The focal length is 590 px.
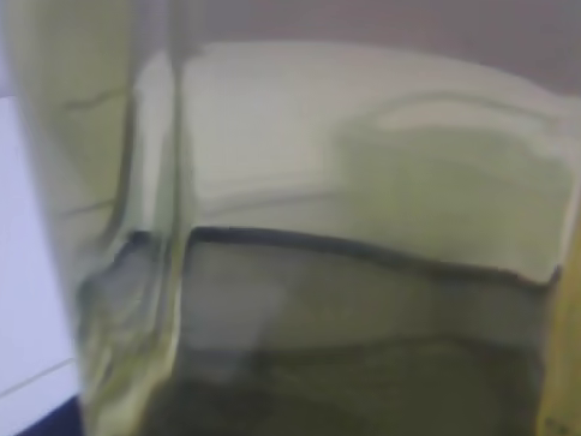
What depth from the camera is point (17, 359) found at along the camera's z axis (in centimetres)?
39.2

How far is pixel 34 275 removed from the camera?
18.80 inches

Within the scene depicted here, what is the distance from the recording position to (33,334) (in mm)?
414

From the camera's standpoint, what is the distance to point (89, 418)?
0.269ft

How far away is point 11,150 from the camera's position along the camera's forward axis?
0.70m

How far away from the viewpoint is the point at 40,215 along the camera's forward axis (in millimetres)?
566
